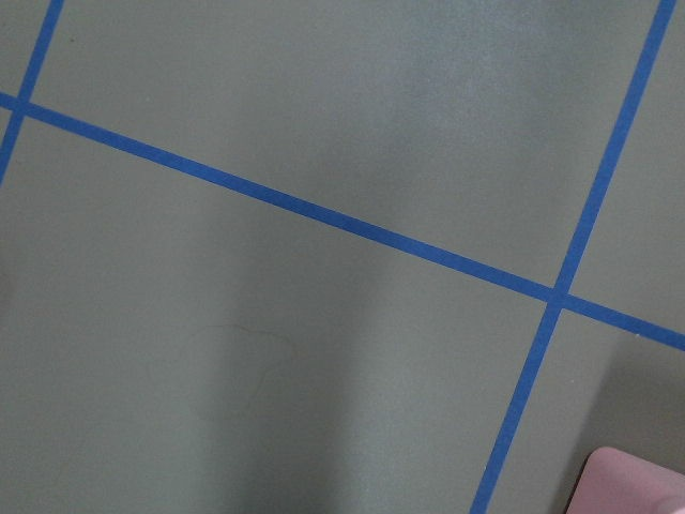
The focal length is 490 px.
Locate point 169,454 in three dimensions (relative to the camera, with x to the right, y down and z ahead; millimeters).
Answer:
(-122, 140, 347)

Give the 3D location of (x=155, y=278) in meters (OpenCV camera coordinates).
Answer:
(-0.132, 0.017, 0.347)

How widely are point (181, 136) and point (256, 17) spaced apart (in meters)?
0.097

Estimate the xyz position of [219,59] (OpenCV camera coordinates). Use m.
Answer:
(-0.086, -0.136, 0.343)

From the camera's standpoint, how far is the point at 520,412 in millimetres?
327

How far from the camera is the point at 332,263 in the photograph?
337mm

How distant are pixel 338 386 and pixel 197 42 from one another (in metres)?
0.257

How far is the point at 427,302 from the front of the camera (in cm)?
33.2

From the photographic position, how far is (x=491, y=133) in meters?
0.328

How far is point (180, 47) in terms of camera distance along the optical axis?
13.59 inches

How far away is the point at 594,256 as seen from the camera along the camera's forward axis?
323 mm

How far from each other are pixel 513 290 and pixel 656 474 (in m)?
0.130

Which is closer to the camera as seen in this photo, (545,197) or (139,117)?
(545,197)

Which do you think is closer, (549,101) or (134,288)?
(549,101)

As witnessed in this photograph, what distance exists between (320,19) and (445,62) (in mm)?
90

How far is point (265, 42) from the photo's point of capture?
0.340m

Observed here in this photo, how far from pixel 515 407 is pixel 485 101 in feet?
0.669

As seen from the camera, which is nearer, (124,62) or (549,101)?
(549,101)

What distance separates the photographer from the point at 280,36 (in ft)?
1.114

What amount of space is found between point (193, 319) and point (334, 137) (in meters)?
0.159

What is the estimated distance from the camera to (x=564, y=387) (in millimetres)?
325
